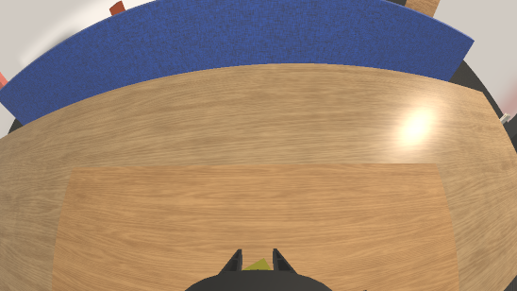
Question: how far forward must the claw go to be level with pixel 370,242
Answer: 82 mm

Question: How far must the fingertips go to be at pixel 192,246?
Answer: 126 mm

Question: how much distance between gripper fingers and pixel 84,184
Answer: 316 mm

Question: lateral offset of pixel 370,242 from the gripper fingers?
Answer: 139 mm to the right

